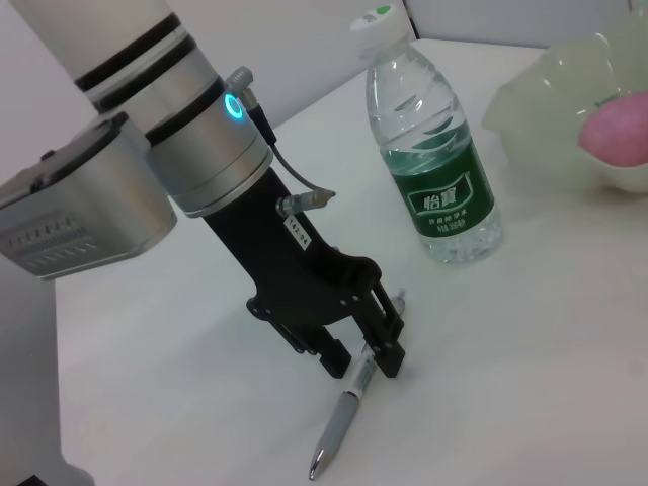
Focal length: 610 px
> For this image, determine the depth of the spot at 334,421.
36.1 centimetres
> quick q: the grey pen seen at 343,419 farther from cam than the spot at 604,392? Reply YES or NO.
YES
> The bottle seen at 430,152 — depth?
38.7 centimetres
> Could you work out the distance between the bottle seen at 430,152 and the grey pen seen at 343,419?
17.2 centimetres
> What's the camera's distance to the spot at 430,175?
39.4 centimetres
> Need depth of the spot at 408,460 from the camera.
32.7 centimetres
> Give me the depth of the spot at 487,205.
41.8 centimetres
